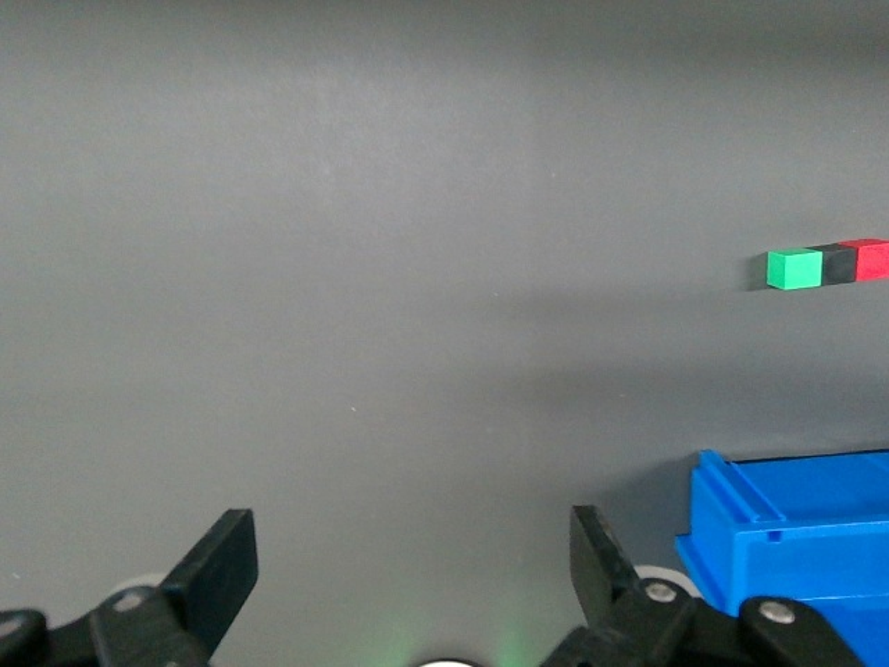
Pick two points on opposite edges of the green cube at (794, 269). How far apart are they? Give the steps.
True span ~ 3.9 cm
Edge pixels: (794, 249), (794, 288)
Span in pixels = 288 - 249 = 39 px
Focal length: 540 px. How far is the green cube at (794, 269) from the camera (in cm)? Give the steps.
Depth = focal length * true span / span in pixels = 540 * 3.9 / 39 = 54.0 cm
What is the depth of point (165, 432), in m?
0.65
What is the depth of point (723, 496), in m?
0.56
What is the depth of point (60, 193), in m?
0.57
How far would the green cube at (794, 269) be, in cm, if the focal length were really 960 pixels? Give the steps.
Depth = focal length * true span / span in pixels = 960 * 3.9 / 39 = 96.0 cm
